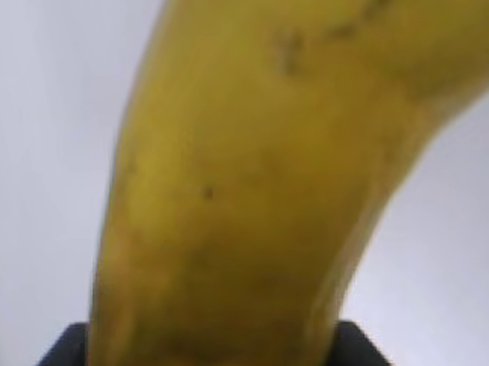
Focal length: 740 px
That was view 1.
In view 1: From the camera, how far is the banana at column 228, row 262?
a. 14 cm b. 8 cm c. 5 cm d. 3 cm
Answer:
b. 8 cm
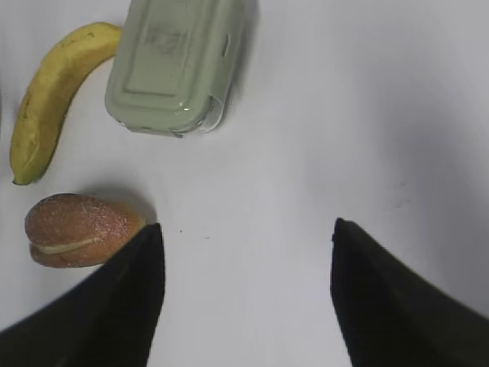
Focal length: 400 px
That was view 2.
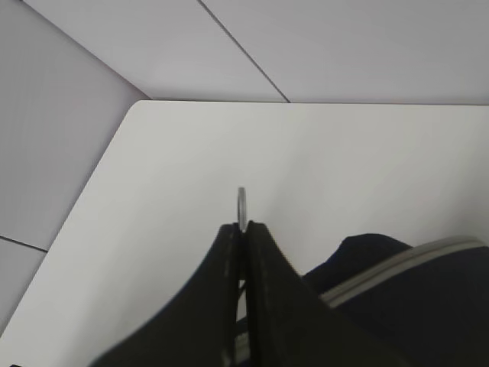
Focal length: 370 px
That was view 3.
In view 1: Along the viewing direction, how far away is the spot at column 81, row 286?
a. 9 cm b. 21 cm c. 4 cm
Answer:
b. 21 cm
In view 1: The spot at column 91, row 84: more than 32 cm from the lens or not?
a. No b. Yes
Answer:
a. No
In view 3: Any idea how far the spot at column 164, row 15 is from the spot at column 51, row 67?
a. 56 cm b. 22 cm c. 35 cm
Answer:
c. 35 cm
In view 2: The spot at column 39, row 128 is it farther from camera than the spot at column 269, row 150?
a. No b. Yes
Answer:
b. Yes
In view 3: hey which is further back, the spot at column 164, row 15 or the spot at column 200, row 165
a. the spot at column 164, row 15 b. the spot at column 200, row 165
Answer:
b. the spot at column 200, row 165
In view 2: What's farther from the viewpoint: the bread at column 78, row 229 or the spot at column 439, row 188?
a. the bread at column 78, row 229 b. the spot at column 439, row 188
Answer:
a. the bread at column 78, row 229
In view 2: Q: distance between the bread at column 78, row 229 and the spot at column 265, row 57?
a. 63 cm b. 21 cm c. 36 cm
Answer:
b. 21 cm
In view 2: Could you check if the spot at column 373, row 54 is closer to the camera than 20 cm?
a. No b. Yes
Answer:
a. No
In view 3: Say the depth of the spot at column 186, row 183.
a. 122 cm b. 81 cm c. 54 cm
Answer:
c. 54 cm
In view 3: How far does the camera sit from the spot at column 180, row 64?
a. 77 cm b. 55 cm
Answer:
b. 55 cm
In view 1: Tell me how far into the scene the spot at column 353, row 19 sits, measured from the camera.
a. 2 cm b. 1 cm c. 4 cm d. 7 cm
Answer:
d. 7 cm
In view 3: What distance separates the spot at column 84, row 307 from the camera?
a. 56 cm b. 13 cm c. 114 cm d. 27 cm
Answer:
a. 56 cm
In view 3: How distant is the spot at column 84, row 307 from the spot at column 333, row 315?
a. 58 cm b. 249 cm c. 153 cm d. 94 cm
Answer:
a. 58 cm
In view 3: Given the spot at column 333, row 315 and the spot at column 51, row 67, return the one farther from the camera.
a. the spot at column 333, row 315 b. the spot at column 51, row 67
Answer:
b. the spot at column 51, row 67
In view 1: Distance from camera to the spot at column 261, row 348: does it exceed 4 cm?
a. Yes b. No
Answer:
a. Yes
